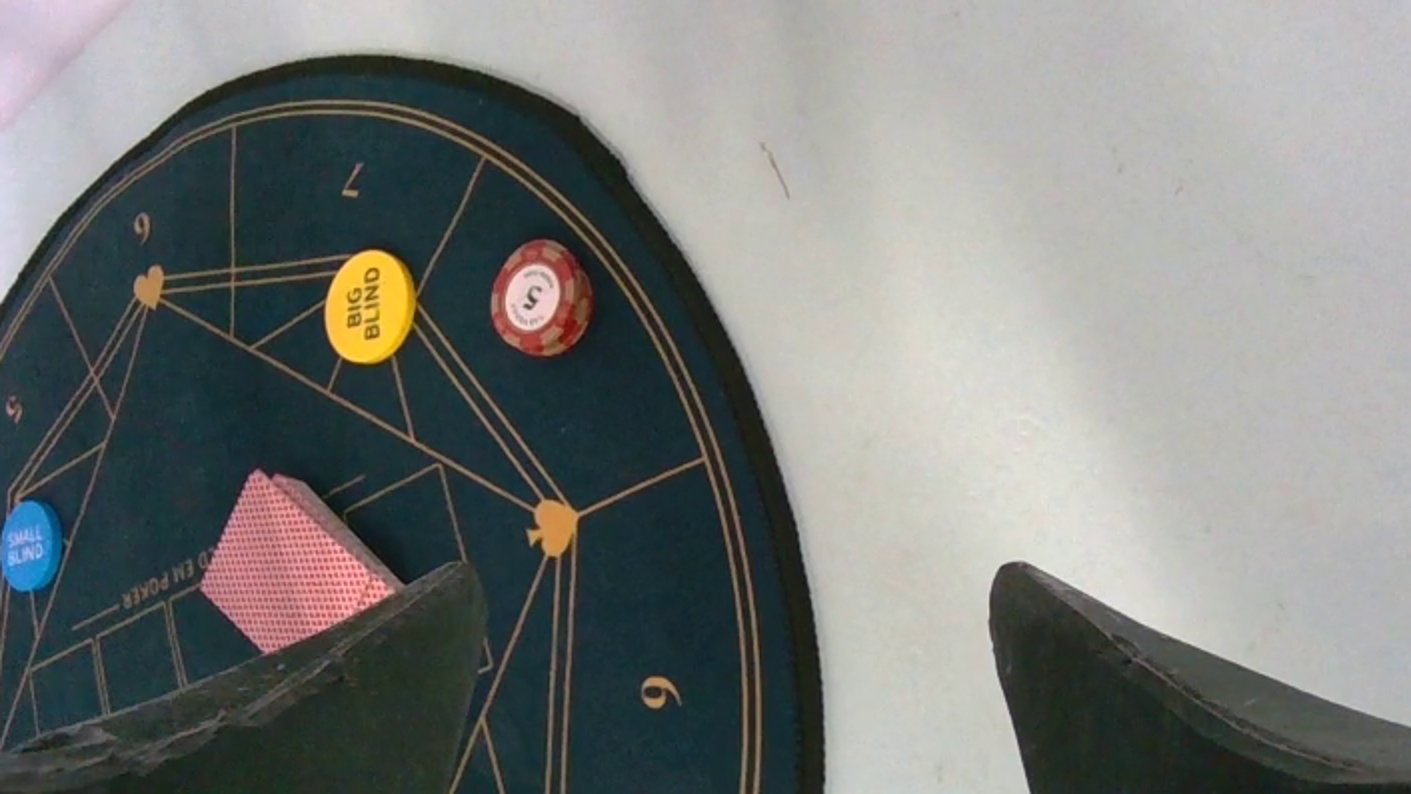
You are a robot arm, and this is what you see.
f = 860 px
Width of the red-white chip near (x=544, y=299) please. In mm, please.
approximately 43 mm
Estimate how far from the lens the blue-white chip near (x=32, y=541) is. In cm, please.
approximately 47.2 cm
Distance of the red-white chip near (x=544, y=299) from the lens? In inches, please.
approximately 13.0 in
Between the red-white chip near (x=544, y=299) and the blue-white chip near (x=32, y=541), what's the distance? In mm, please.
approximately 362 mm
